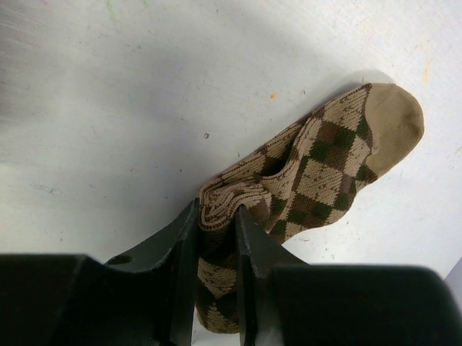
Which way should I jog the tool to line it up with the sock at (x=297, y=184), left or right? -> Right
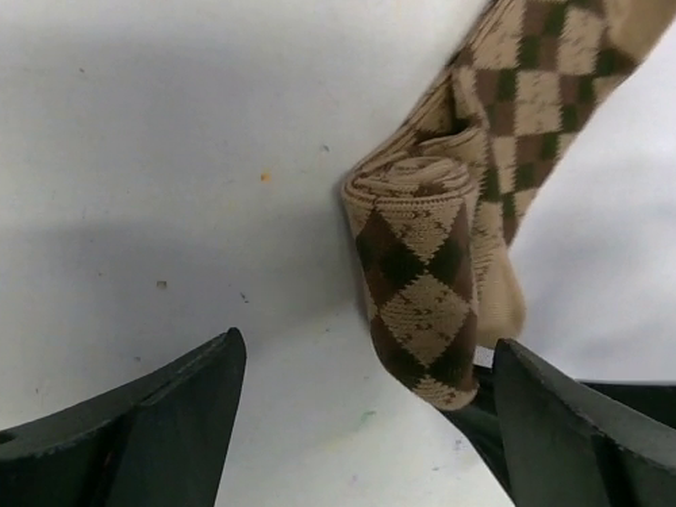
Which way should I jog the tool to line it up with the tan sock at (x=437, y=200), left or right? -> Right
